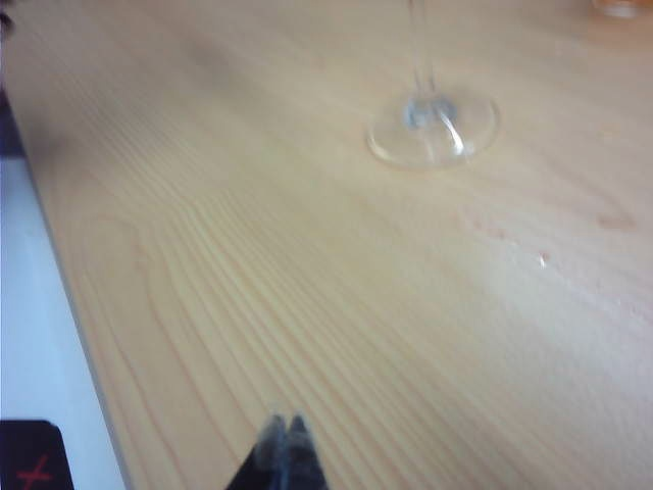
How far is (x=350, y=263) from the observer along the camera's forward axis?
21.8cm

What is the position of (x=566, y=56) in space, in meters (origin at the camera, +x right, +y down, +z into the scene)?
(0.143, -0.114, 0.284)

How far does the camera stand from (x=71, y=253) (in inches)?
10.84

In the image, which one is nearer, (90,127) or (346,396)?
(346,396)

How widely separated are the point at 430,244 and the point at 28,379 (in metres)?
0.200

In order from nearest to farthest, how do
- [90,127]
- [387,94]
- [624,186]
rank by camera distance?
[624,186], [387,94], [90,127]

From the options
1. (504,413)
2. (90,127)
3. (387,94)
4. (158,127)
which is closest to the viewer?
(504,413)

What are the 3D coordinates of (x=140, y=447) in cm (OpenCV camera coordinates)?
(-7.5, 8.0, 18.3)

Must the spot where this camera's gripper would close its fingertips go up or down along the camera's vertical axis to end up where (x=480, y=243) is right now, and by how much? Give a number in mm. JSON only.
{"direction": "up", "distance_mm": 37}

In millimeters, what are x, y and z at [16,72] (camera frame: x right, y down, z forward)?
(-351, -190, 516)

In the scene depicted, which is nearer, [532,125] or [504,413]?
[504,413]

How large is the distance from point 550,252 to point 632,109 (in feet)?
0.347

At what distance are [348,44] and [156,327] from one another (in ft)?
0.856

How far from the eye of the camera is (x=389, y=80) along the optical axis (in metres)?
0.316

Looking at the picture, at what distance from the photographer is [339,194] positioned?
0.827 ft

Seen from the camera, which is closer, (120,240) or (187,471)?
(187,471)

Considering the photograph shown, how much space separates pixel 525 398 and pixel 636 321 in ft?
0.166

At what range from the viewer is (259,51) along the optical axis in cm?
39.6

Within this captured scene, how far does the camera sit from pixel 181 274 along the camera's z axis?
0.241 m

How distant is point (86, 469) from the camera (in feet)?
0.600

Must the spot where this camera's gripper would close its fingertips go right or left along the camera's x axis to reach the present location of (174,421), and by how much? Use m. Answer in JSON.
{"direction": "left", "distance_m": 0.054}

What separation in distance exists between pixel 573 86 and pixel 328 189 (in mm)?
151

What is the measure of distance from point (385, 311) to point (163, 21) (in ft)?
1.500

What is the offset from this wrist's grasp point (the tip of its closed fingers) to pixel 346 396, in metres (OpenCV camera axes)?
(0.014, 0.021, 0.080)

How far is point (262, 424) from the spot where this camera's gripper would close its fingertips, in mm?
89

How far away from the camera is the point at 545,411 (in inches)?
6.12

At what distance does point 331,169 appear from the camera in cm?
26.8
